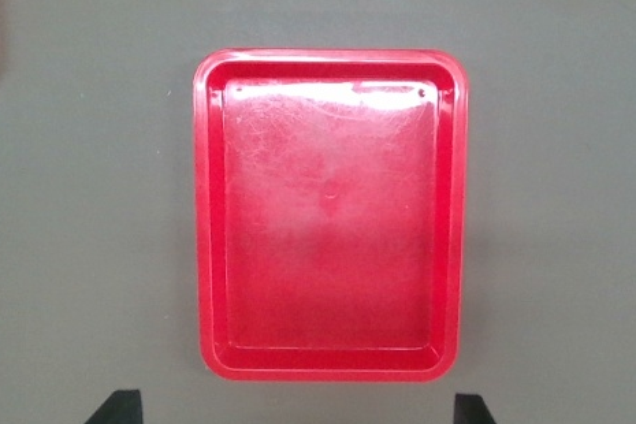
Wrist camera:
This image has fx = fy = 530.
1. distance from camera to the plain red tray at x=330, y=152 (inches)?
It's roughly 21.4 in from the lens.
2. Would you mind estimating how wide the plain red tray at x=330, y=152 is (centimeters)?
It's about 26.2 cm across.
